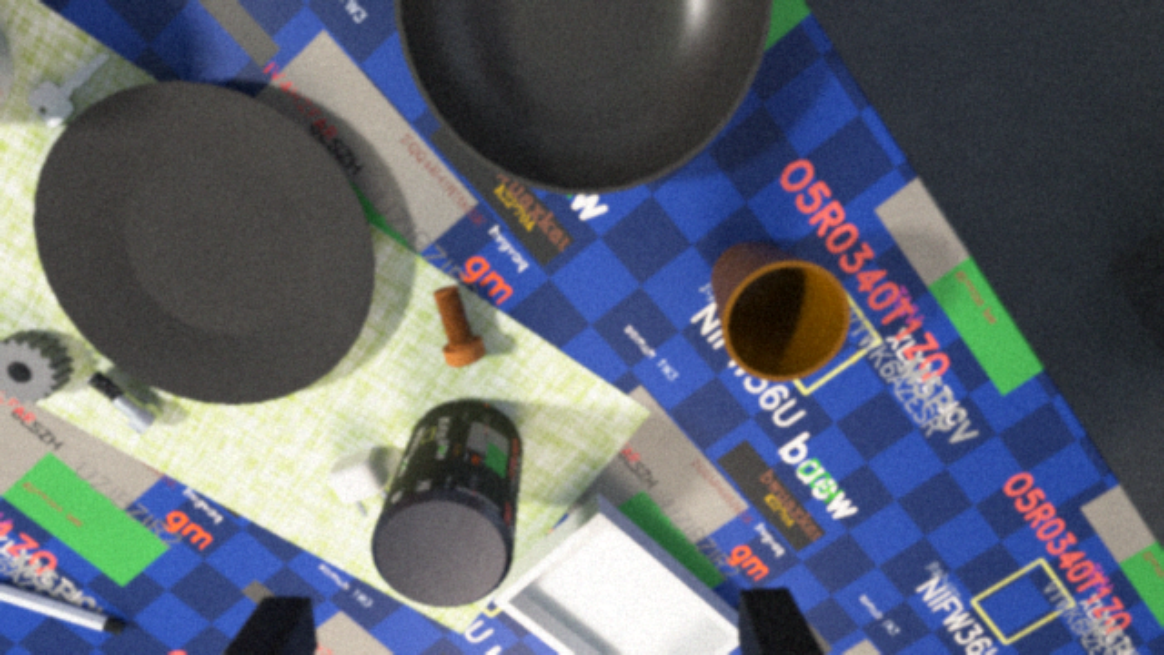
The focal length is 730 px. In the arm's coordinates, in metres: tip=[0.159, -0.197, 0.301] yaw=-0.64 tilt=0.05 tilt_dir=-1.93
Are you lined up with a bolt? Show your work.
Bolt: pixel (457, 330)
Spot straight below the gripper: (550, 229)
Error right in the image ≈ -0.056 m
Error up in the image ≈ -0.054 m
Image right, in the arm's axes = (cos(yaw), sin(yaw)) = (cos(-0.64), sin(-0.64)) = (0.802, -0.597)
Image up, in the arm's axes = (-sin(yaw), cos(yaw)) = (0.597, 0.802)
Move = error right × image right + error up × image up = -0.056 × (0.802, -0.597) + (-0.054) × (0.597, 0.802) = (-0.077, -0.010) m
Target = tip + move = (0.159, -0.197) + (-0.077, -0.010) = (0.082, -0.207) m
Distance to move = √((-0.077)² + (-0.010)²) = 0.078 m
Lined up (within 0.02 m)? 0.078 ≥ 0.02, so no
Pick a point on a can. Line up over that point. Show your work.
Can: pixel (451, 506)
Spot straight below the gripper: (550, 229)
Error right in the image ≈ -0.051 m
Error up in the image ≈ -0.114 m
Image right, in the arm's axes = (cos(yaw), sin(yaw)) = (cos(-0.64), sin(-0.64)) = (0.802, -0.597)
Image up, in the arm's axes = (-sin(yaw), cos(yaw)) = (0.597, 0.802)
Move = error right × image right + error up × image up = -0.051 × (0.802, -0.597) + (-0.114) × (0.597, 0.802) = (-0.109, -0.061) m
Target = tip + move = (0.159, -0.197) + (-0.109, -0.061) = (0.050, -0.258) m
Distance to move = √((-0.109)² + (-0.061)²) = 0.125 m
Lined up before moving (within 0.02 m)? 0.125 ≥ 0.02, so no
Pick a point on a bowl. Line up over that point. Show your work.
Bowl: pixel (582, 82)
Spot straight below the gripper: (550, 229)
Error right in the image ≈ 0.020 m
Error up in the image ≈ 0.082 m
Image right, in the arm's axes = (cos(yaw), sin(yaw)) = (cos(-0.64), sin(-0.64)) = (0.802, -0.597)
Image up, in the arm's axes = (-sin(yaw), cos(yaw)) = (0.597, 0.802)
Move = error right × image right + error up × image up = 0.020 × (0.802, -0.597) + 0.082 × (0.597, 0.802) = (0.065, 0.054) m
Target = tip + move = (0.159, -0.197) + (0.065, 0.054) = (0.224, -0.143) m
Distance to move = √(0.065² + 0.054²) = 0.085 m
Lined up before moving (within 0.02 m)? 0.085 ≥ 0.02, so no
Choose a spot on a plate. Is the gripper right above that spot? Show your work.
Plate: pixel (204, 242)
Spot straight below the gripper: (550, 229)
Error right in the image ≈ -0.200 m
Error up in the image ≈ -0.003 m
Image right, in the arm's axes = (cos(yaw), sin(yaw)) = (cos(-0.64), sin(-0.64)) = (0.802, -0.597)
Image up, in the arm's axes = (-sin(yaw), cos(yaw)) = (0.597, 0.802)
Move = error right × image right + error up × image up = -0.200 × (0.802, -0.597) + (-0.003) × (0.597, 0.802) = (-0.162, 0.117) m
Target = tip + move = (0.159, -0.197) + (-0.162, 0.117) = (-0.003, -0.080) m
Distance to move = √((-0.162)² + 0.117²) = 0.200 m
Lined up (within 0.02 m)? 0.200 ≥ 0.02, so no
